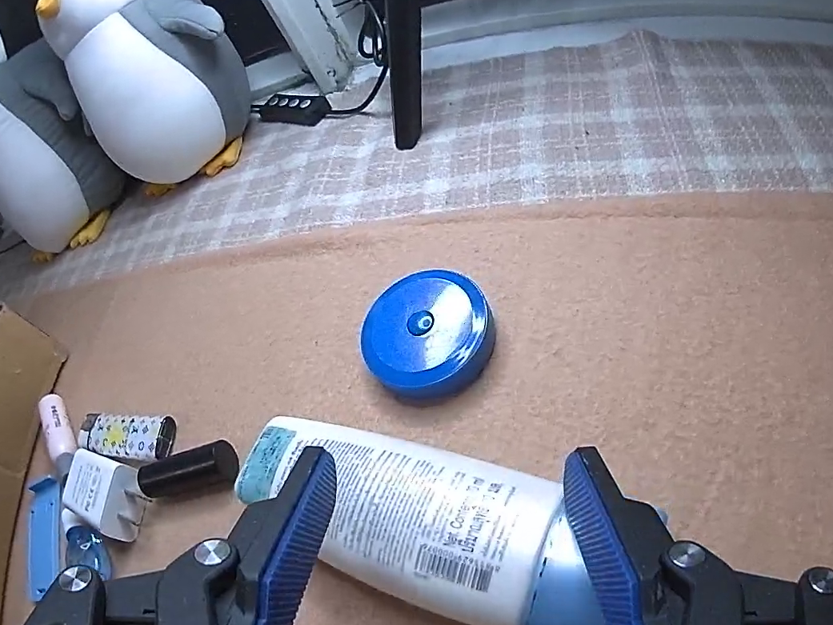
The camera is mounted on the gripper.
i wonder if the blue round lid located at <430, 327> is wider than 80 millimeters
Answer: No.
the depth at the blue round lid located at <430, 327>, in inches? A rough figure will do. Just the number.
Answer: 7
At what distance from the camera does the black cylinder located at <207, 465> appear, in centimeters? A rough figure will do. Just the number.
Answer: 18
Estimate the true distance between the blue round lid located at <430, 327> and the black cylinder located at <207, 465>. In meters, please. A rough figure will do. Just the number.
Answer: 0.11
